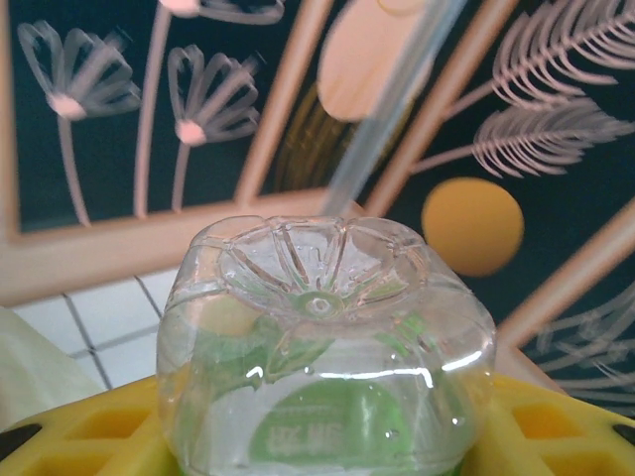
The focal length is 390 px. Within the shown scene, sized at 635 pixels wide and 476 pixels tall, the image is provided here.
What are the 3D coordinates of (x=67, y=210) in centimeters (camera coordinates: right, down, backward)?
(-30.0, -3.6, -47.1)

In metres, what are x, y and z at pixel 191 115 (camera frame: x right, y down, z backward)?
(-0.157, -0.158, -0.497)

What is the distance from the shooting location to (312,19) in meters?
0.514

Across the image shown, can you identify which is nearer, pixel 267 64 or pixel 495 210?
pixel 267 64

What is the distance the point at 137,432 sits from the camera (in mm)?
62

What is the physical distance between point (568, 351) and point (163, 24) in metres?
0.731

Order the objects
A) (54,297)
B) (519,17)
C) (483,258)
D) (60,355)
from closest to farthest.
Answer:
(60,355)
(54,297)
(519,17)
(483,258)

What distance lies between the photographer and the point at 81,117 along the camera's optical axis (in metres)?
0.408

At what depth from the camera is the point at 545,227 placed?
0.619 metres

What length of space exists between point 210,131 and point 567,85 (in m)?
0.513

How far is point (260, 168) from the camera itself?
654 millimetres

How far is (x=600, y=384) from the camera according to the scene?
60.7 cm

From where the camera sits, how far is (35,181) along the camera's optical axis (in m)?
0.421

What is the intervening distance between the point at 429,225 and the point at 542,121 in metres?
0.257

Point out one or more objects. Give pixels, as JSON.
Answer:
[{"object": "green-labelled bottle", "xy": [328, 368]}]

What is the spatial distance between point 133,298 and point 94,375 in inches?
5.04

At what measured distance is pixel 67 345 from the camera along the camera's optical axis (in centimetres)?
49.1

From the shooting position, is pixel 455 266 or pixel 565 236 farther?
pixel 455 266
